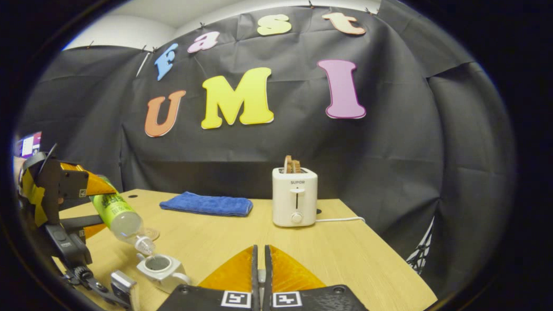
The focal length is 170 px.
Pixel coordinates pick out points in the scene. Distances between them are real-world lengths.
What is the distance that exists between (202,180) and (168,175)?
0.23 meters

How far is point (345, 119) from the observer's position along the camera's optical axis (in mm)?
578

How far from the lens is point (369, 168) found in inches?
22.84

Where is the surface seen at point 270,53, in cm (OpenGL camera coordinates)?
(-1.7, 56.2, -66.4)

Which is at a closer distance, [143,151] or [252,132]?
[252,132]

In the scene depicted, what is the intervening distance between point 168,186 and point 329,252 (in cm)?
81.4

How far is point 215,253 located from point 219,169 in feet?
1.49

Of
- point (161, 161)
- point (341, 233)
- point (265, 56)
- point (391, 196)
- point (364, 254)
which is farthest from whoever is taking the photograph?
point (161, 161)

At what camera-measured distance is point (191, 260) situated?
0.761 ft

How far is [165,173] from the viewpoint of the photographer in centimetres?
72.8

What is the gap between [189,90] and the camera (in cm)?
73.8

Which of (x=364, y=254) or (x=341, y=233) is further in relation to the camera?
(x=341, y=233)

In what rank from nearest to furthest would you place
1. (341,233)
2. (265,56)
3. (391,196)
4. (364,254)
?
(364,254)
(341,233)
(391,196)
(265,56)

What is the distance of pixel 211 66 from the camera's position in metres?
0.72

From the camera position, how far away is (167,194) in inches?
26.77

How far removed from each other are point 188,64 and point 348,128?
941 millimetres

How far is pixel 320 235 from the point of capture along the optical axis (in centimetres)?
36.6

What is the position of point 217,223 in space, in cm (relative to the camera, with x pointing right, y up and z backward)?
(-17.4, -22.5, -43.3)

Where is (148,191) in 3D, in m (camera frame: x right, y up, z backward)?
(-0.705, -0.207, -0.701)

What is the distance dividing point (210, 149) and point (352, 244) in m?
0.66

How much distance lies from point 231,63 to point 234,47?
5.74 inches

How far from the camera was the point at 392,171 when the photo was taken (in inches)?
21.53

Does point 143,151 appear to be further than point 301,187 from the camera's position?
Yes
